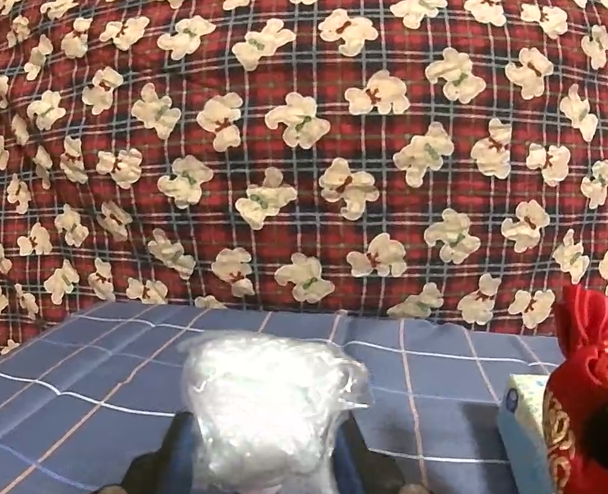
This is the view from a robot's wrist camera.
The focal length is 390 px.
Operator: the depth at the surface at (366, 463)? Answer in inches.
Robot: 3.3
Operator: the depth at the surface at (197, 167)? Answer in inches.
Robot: 19.1
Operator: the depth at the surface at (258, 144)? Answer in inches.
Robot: 18.3
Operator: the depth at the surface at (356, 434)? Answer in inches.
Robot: 3.9
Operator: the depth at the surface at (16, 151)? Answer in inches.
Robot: 21.2
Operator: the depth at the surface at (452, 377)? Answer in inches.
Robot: 14.2
